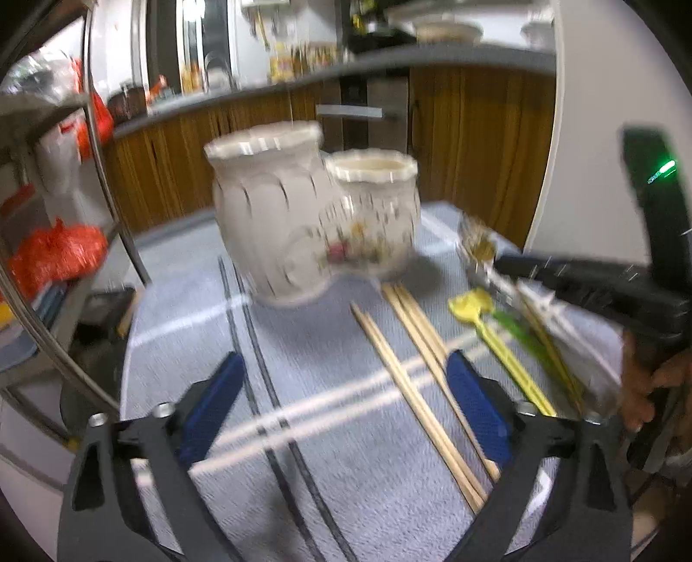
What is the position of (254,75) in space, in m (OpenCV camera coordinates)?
(-0.635, -1.509, 1.416)

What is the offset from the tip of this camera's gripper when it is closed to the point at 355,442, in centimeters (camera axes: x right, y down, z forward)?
(0.8, 5.5, 0.1)

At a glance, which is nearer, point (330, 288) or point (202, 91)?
point (330, 288)

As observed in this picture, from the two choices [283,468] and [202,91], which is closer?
[283,468]

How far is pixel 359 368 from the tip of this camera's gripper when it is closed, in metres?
0.047

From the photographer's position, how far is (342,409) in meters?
0.148

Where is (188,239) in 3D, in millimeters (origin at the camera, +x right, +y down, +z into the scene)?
(-913, -265, 1376)

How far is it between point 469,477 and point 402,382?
0.251ft

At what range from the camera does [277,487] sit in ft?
0.359

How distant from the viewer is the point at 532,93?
10.03 inches

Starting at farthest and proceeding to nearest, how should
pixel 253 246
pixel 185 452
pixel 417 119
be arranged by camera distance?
pixel 417 119 > pixel 253 246 > pixel 185 452

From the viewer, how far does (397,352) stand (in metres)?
0.178

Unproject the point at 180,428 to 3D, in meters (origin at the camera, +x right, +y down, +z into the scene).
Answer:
(-0.049, 0.044, 0.061)

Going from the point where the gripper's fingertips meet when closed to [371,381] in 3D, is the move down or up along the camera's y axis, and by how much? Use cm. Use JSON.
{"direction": "down", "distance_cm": 2.8}

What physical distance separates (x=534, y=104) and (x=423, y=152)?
0.319 metres

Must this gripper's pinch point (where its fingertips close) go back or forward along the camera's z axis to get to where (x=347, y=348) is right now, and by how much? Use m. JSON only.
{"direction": "forward", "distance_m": 0.054}

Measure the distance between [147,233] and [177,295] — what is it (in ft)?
5.013

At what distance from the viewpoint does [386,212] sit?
0.180 m

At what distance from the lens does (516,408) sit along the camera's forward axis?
0.067 metres

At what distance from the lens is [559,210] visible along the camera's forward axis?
0.232 m

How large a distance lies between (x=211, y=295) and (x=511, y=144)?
1.632 ft

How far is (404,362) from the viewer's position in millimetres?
172

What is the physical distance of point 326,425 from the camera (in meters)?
0.140

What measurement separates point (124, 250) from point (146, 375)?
1.578 metres

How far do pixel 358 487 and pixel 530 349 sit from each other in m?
0.157

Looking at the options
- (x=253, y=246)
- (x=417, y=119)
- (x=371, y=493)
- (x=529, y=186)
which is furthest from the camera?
(x=417, y=119)
